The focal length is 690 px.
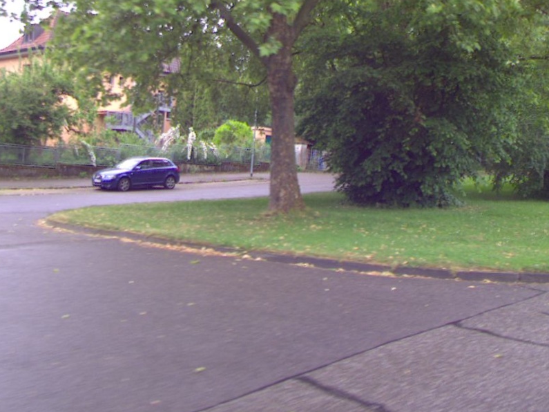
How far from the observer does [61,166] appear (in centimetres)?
3226

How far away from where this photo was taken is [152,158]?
99.8 feet

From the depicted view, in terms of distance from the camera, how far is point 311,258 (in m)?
10.5

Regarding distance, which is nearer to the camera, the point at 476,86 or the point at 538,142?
the point at 476,86

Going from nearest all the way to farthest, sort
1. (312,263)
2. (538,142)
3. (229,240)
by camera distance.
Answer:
(312,263), (229,240), (538,142)

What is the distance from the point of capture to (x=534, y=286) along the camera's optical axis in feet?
29.1

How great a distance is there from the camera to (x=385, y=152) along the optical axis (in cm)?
1836

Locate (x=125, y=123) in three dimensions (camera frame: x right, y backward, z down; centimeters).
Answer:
(-1012, -4530, -535)

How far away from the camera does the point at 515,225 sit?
13983 millimetres

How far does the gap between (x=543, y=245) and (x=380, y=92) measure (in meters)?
9.42

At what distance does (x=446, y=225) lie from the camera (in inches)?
550

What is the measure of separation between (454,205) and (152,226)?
9160 millimetres

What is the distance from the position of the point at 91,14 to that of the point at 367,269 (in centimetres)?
722

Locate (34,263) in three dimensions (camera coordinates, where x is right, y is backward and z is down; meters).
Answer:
(-3.55, -9.87, 0.82)

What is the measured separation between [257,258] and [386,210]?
7.13 meters

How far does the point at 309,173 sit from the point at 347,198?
2093 cm

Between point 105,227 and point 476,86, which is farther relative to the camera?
point 476,86

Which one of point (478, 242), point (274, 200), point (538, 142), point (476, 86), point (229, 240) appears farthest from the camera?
point (538, 142)

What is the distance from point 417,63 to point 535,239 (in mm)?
7279

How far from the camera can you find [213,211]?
17015 mm

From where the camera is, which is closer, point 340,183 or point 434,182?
point 434,182

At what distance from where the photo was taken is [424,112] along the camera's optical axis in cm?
1945

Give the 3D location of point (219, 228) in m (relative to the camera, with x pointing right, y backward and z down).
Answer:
(-1.11, -13.57, 0.42)
